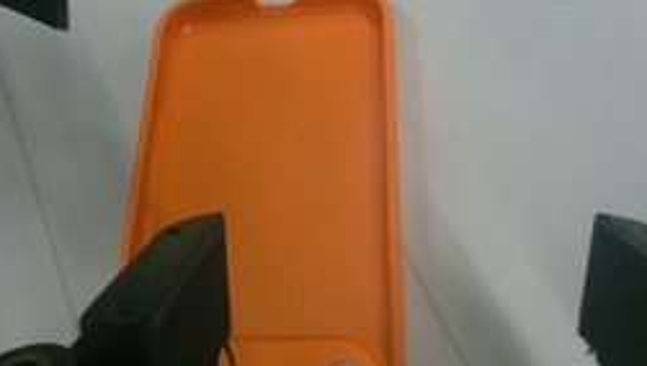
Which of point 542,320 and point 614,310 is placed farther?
point 542,320

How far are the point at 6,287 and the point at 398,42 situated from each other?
14.0 cm

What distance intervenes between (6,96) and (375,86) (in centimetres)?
12.4

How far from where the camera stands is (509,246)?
14.8cm

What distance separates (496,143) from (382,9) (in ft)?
0.17

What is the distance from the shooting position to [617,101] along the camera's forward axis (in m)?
0.16

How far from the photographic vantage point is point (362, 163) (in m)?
0.16

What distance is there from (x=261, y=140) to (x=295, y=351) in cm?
6.4

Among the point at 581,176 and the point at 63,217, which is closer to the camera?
the point at 581,176

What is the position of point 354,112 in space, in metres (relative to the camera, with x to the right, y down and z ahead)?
(0.009, -0.021, 0.169)

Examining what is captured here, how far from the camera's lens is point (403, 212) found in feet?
0.52

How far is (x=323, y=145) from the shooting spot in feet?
0.55

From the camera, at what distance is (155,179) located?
0.17 metres

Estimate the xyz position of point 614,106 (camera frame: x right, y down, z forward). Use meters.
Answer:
(0.084, -0.022, 0.158)

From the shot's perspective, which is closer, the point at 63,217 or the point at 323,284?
the point at 323,284

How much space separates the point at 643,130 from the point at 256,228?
113 mm

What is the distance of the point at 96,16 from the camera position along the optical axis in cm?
20.2

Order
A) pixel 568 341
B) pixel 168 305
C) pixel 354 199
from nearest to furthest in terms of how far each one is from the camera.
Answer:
pixel 168 305 → pixel 568 341 → pixel 354 199

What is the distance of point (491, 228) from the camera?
0.15 meters

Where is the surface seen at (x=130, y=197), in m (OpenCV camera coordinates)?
(-0.055, 0.004, 0.162)

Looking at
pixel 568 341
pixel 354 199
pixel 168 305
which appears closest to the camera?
pixel 168 305

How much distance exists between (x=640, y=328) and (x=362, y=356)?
7.6 centimetres

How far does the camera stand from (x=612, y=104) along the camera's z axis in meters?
0.16
